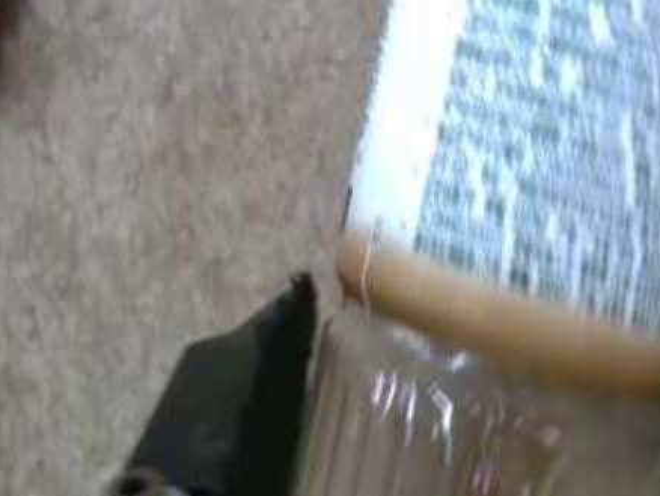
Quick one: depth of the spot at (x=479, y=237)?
Somewhere near 4.4 in.
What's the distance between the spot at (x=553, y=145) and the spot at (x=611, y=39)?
Around 0.6 in.
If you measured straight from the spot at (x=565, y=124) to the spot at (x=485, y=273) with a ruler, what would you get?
Looks like 0.8 in.
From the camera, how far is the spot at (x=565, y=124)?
It's 4.4 in away.
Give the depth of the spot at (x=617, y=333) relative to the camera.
Maybe 4.3 in.
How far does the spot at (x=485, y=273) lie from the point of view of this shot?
Somewhere near 4.4 in.
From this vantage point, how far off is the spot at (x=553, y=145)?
That's 4.4 in.
